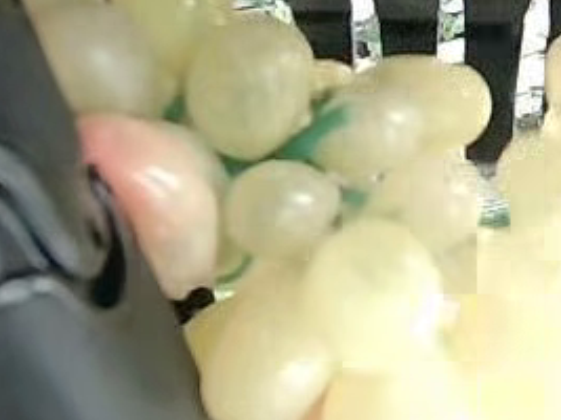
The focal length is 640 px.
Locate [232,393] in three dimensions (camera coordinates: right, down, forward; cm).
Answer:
(-0.6, 2.5, 9.6)

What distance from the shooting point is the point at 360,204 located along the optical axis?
0.103 metres

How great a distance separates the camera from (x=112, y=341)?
8.2 centimetres

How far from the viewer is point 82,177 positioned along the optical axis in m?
0.083

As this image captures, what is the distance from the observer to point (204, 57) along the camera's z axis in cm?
9.7

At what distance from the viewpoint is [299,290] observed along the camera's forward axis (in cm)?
9.7

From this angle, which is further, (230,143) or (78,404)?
(230,143)

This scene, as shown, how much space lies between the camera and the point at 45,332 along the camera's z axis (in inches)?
2.97

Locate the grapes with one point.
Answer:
(366,292)

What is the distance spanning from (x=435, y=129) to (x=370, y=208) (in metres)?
0.018

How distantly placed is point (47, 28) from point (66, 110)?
1.3 centimetres

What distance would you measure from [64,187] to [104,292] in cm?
1.3

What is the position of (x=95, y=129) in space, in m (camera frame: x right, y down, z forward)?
(-0.022, -0.011, 0.088)

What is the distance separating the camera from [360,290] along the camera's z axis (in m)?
0.094

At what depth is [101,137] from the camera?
0.289 feet

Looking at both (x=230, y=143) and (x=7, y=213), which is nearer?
(x=7, y=213)

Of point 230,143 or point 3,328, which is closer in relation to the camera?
point 3,328

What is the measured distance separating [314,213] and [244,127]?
0.054 ft
